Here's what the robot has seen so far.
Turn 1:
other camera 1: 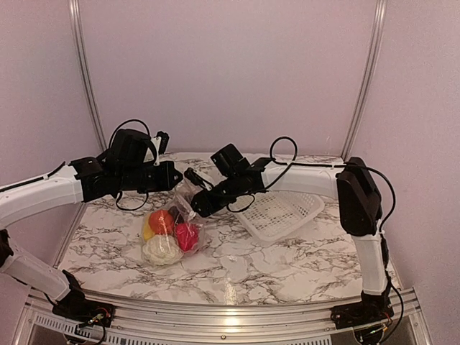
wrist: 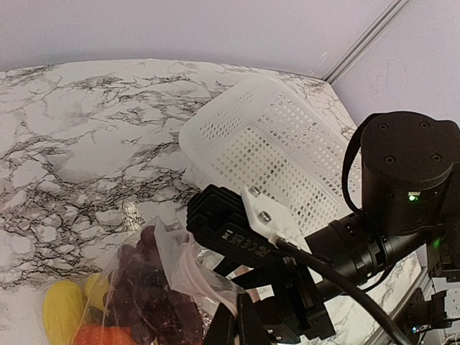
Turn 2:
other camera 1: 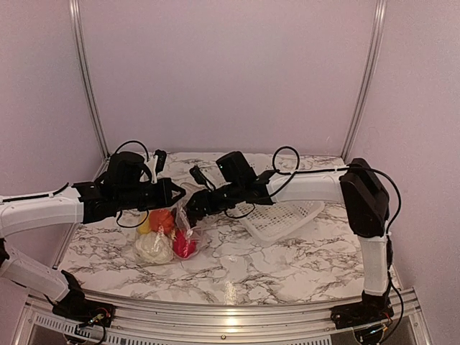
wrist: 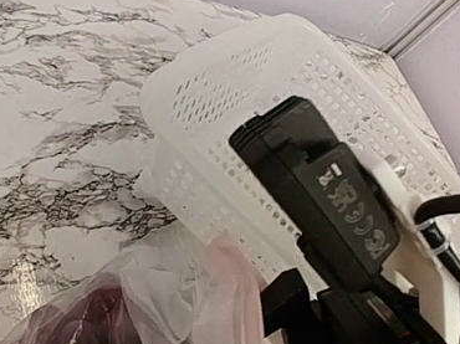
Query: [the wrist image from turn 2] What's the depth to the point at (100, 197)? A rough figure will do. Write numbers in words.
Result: Twelve inches
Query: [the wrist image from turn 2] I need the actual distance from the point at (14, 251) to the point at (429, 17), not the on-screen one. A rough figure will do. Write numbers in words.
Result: Thirty-two inches
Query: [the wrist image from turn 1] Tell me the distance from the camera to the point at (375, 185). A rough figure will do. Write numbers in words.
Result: Five inches
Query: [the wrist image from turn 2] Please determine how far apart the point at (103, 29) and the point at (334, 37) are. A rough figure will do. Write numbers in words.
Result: Seventeen inches
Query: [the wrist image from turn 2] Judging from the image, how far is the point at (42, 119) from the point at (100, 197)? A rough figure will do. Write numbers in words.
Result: Three inches
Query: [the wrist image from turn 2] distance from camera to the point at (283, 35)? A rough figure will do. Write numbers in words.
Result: Sixteen inches
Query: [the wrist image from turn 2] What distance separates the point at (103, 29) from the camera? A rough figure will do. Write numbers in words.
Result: Seventeen inches
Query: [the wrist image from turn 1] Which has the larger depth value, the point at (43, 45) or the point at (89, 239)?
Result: The point at (43, 45)
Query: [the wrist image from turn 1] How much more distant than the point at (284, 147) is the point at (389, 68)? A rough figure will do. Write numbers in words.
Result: Five inches
